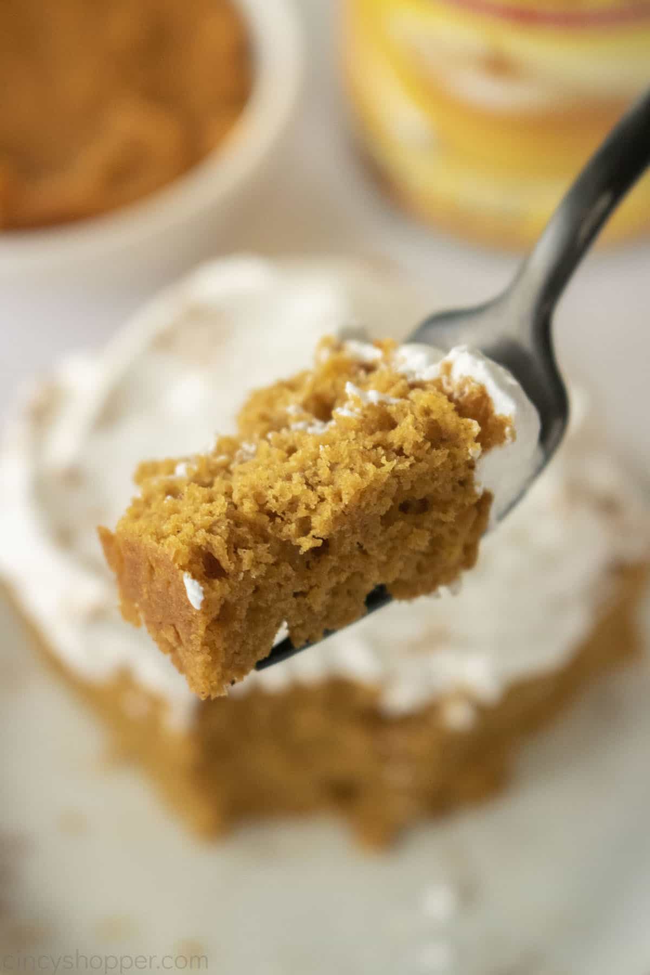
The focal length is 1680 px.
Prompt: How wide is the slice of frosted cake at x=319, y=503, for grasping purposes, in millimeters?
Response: 28 mm.

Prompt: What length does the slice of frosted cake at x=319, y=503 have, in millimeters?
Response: 46 mm.

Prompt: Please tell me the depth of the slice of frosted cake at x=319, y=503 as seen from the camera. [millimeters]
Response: 166 mm.

